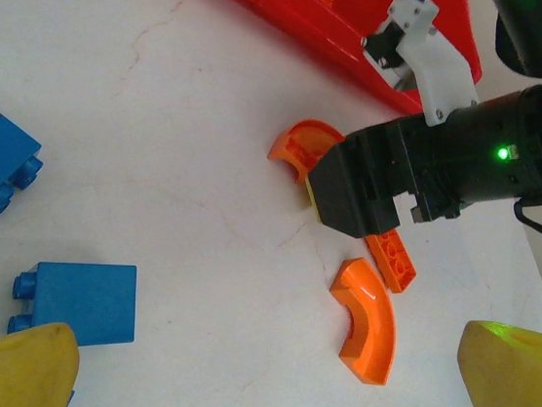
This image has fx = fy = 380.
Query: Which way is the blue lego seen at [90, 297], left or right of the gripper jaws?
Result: left
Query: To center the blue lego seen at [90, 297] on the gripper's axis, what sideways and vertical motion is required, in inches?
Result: left 2.7 in, down 1.1 in
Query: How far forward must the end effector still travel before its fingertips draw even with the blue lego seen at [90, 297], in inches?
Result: 2.0 in
